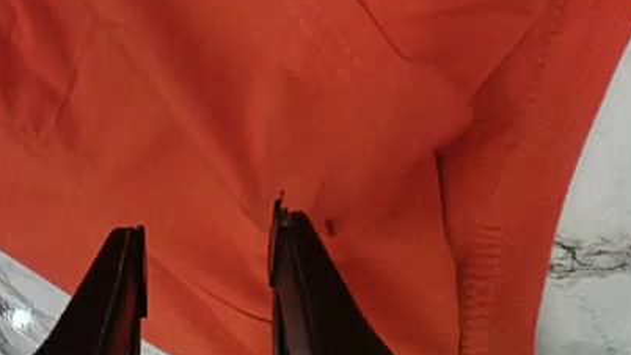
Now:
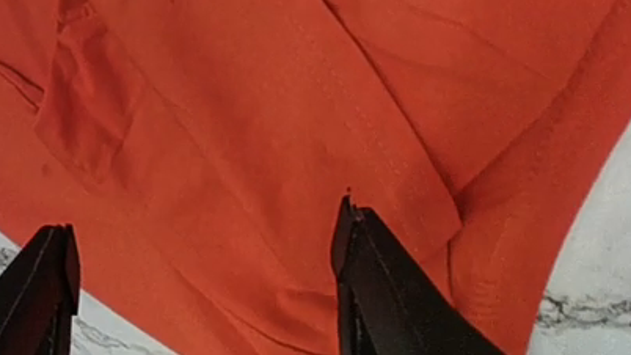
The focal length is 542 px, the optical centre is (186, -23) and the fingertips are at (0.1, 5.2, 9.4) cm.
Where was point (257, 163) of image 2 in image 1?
[217, 97]
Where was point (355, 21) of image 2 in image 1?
out of view
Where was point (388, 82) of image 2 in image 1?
out of view
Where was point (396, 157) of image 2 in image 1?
[374, 77]
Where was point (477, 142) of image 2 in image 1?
[468, 51]
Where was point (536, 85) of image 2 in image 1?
out of view
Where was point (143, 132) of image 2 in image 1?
[90, 83]
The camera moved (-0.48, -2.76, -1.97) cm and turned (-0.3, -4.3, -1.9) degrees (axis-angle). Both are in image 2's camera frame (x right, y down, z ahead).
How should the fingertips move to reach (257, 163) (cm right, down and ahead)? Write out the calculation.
In image 1: (217, 97)
Lens distortion: too large to triangulate
Estimated depth ≈ 18.8 cm
Right of the camera ≈ 2.6 cm
Down from the camera ≈ 6.8 cm
Offset = (right, down, depth) - fingertips = (2.6, 6.8, 18.8) - (0.1, 5.2, 9.4) = (2.5, 1.6, 9.4) cm
Between the fingers? no
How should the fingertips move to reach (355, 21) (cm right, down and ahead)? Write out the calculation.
In image 1: out of view, so can't triangulate
Estimated depth ≈ 17.4 cm
Right of the camera ≈ 5.6 cm
Down from the camera ≈ 1.5 cm
Offset = (right, down, depth) - fingertips = (5.6, 1.5, 17.4) - (0.1, 5.2, 9.4) = (5.5, -3.7, 8.0) cm
Between the fingers? no
